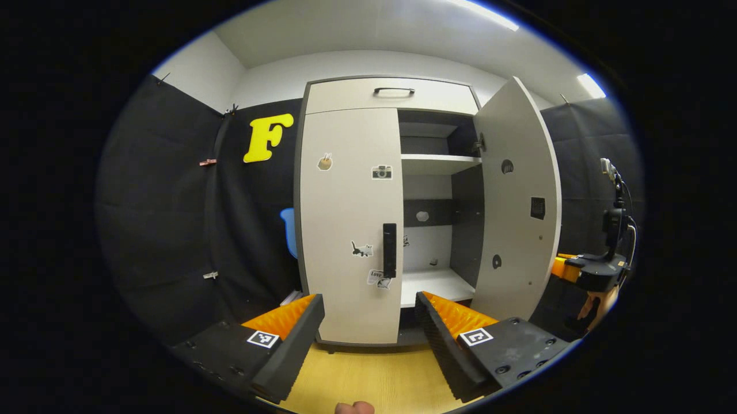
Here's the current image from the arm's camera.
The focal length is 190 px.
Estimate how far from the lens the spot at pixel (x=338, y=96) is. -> Estimated at 44.2 centimeters.
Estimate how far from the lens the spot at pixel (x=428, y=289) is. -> Estimated at 54.8 centimeters.
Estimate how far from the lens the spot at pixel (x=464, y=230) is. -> Estimated at 60.0 centimeters.
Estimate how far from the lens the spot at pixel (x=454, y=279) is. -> Estimated at 60.0 centimeters.
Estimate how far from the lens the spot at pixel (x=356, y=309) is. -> Estimated at 46.2 centimeters.
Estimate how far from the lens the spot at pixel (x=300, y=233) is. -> Estimated at 44.8 centimeters.
